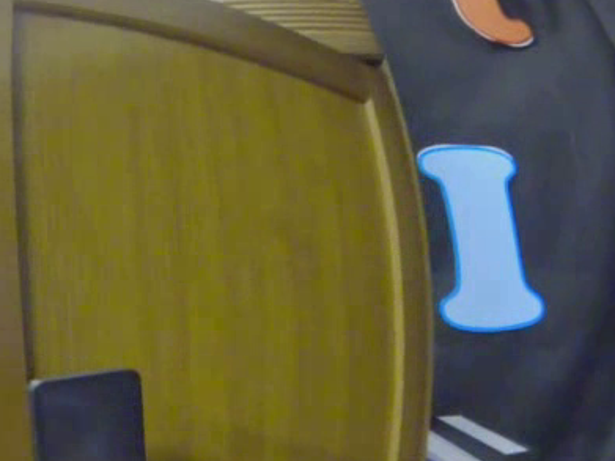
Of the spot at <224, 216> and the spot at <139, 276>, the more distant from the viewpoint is the spot at <224, 216>.
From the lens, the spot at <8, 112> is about 4.5 inches away.
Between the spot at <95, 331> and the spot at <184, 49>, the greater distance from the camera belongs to the spot at <184, 49>.
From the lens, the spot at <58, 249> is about 4.5 inches away.
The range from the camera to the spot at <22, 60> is 4.8 inches.
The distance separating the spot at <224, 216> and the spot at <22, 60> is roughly 3.1 inches.
